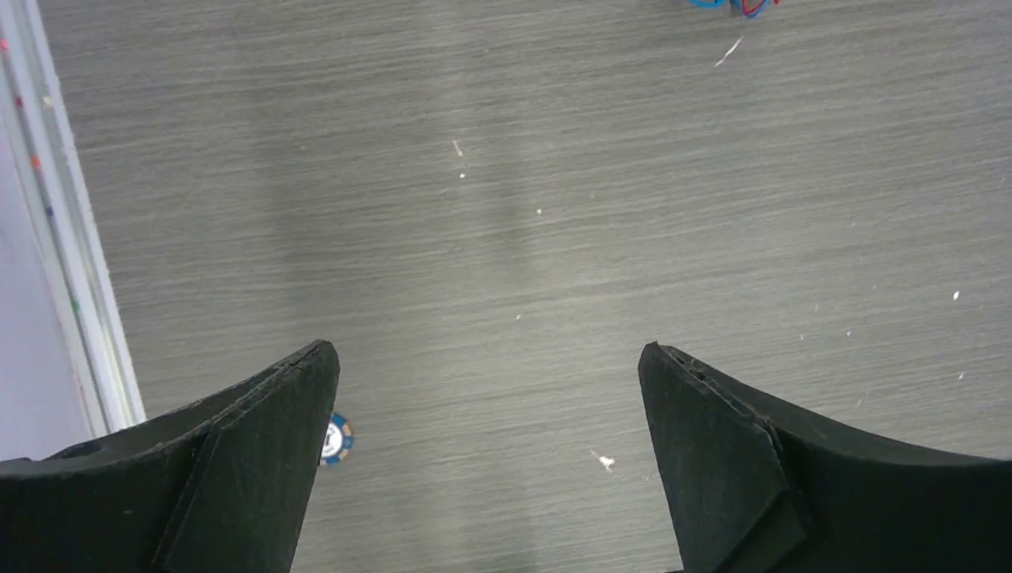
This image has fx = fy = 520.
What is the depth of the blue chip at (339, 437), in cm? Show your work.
True span ≈ 3.5 cm
Edge pixels: (333, 464), (344, 418)
Span in pixels = √((344 − 333)² + (464 − 418)²) = 47 px
Distance = focal length × true span ÷ span in pixels = 520 × 3.5 ÷ 47 = 38.7 cm
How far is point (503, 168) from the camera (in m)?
0.34
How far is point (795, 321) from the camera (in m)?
0.36
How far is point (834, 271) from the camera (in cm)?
36.0
